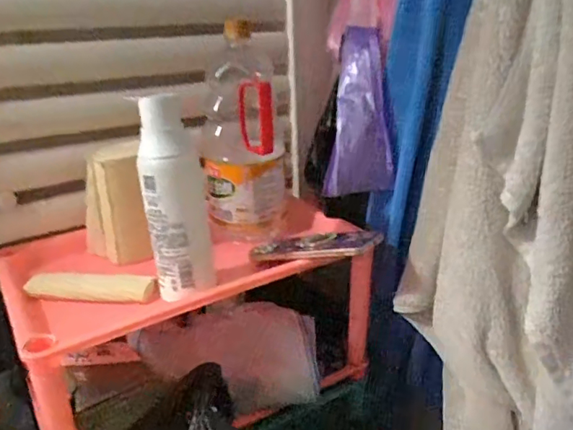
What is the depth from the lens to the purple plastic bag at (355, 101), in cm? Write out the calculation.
Opposite edges: (372, 27), (353, 194)
True size across the line of sight ≈ 23.6 cm
Size in the image = √((372 - 353)² + (194 - 27)²) = 168 px
Focal length ≈ 520 px
Distance from the camera = focal length · true size / size in the image = 520 · 23.6 / 168 = 73.0 cm
